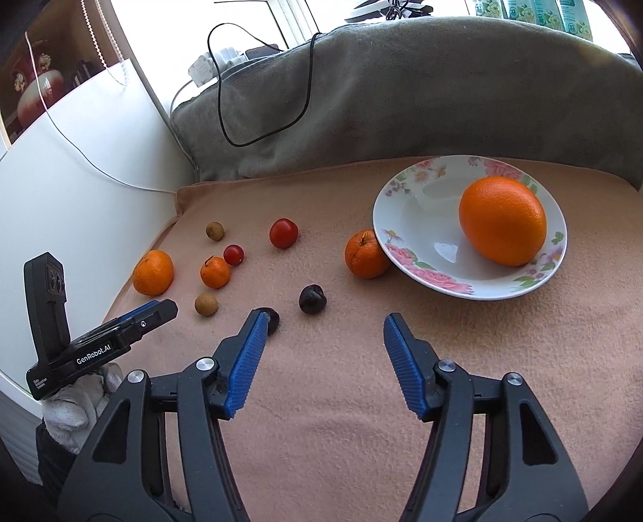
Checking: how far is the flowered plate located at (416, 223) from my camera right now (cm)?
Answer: 21.6 cm
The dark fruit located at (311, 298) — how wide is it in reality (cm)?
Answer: 2.3 cm
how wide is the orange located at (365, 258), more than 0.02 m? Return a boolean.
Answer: true
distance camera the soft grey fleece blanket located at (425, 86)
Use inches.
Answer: 7.9 in
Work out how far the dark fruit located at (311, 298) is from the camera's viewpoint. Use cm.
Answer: 19.7 cm
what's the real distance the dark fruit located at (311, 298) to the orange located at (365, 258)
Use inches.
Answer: 2.1 in
